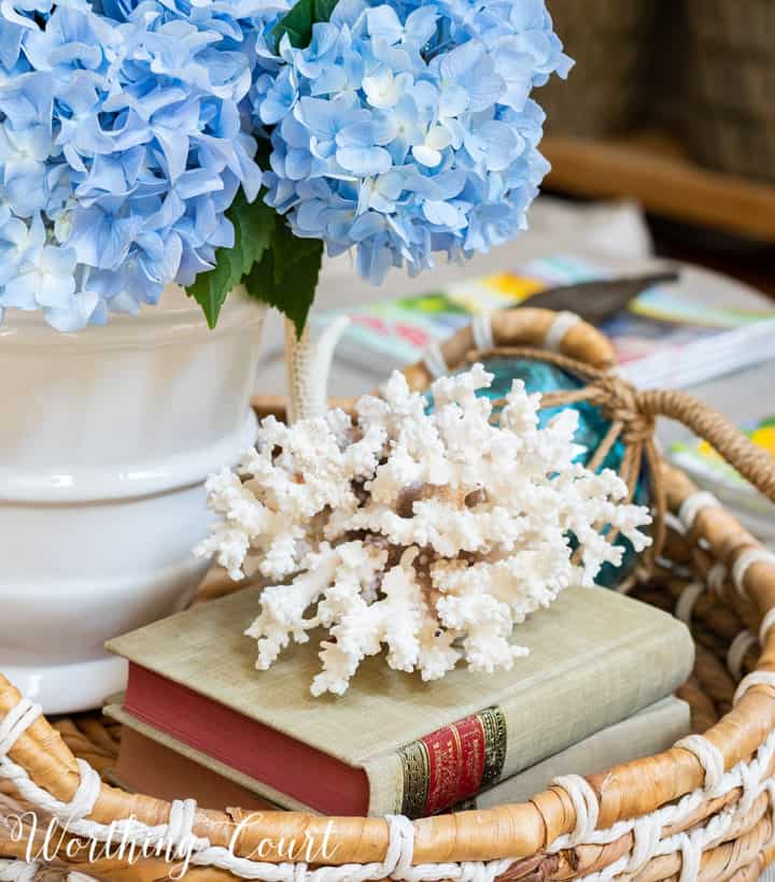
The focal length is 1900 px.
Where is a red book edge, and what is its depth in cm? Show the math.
Pixel: (247, 744)
Edge pixels: (128, 686), (367, 805)
Size in the image = √((367 − 128)² + (805 − 686)²) = 267 px
Real size ≈ 9.3 cm
Depth = focal length × real size ÷ size in the image = 1900 × 9.3 ÷ 267 = 66.2 cm
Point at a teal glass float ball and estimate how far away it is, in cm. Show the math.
Pixel: (583, 435)
Edge pixels: (525, 359), (637, 559)
Size in the image = √((637 − 525)² + (559 − 359)²) = 229 px
Real size ≈ 10.1 cm
Depth = focal length × real size ÷ size in the image = 1900 × 10.1 ÷ 229 = 83.8 cm
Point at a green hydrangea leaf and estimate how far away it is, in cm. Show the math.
Pixel: (236, 256)
Edge pixels: (205, 316), (264, 202)
Size in the image = √((264 − 205)² + (316 − 202)²) = 128 px
Real size ≈ 4.6 cm
Depth = focal length × real size ÷ size in the image = 1900 × 4.6 ÷ 128 = 68.3 cm
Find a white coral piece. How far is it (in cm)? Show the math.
Pixel: (413, 526)
Edge pixels: (197, 552), (646, 510)
Size in the image = √((646 − 197)² + (552 − 510)²) = 451 px
Real size ≈ 16.1 cm
Depth = focal length × real size ÷ size in the image = 1900 × 16.1 ÷ 451 = 67.8 cm
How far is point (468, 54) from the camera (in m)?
0.651
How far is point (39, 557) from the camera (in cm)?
71.7
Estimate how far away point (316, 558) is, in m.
0.680
